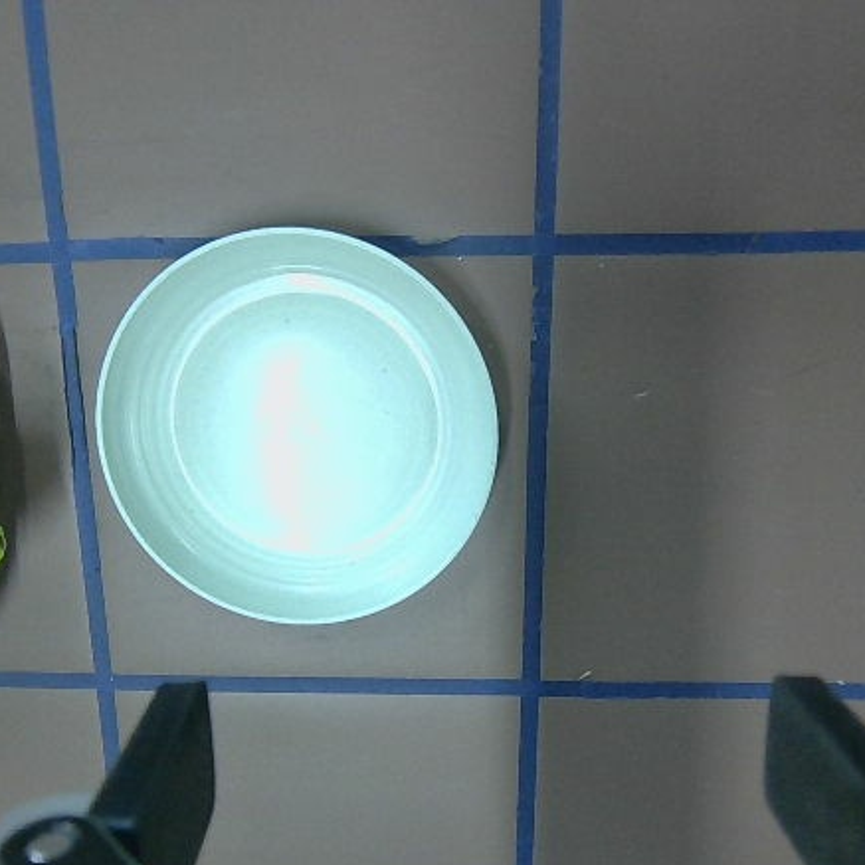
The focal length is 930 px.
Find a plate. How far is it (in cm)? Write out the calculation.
Location: (297, 416)
Edge pixels: (97, 425), (495, 425)
Size in pixels = 495 - 97 = 398 px
Real size ~ 19.5 cm
Distance = focal length * real size / size in pixels = 930 * 19.5 / 398 = 45.6 cm
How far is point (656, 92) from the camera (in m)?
0.426
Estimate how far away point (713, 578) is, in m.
0.486
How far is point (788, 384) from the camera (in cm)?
45.7
